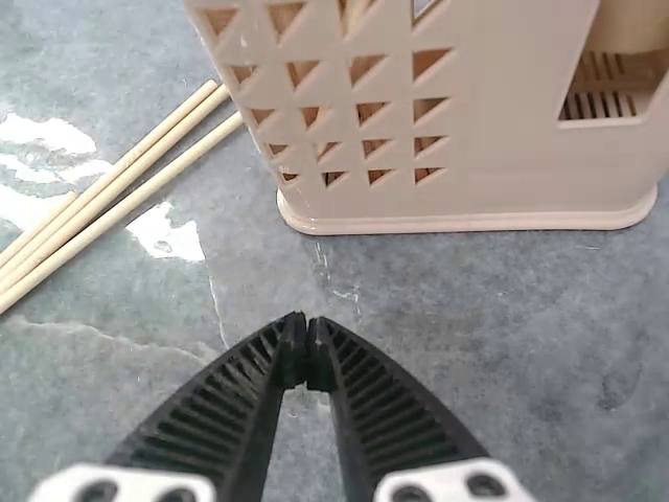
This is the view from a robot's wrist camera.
Q1. Checking: how far is the basket at pixel [440, 114] from my camera right now, in centimeters?
A1. 13 cm

Q2. Need to know how much deeper pixel [47, 176] is than pixel [619, 279]. (in centimeters)
A2. 6 cm

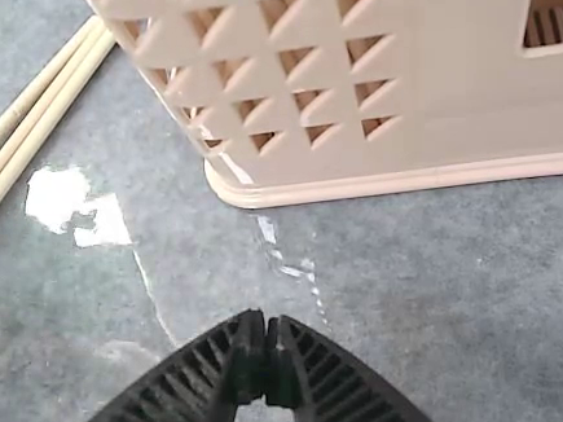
Q3. Checking: how far is the basket at pixel [469, 93] from my camera right now, in centimeters?
A3. 15 cm

Q4. Need to know how much deeper pixel [40, 47] is than pixel [357, 311]. (in centimeters)
A4. 9 cm

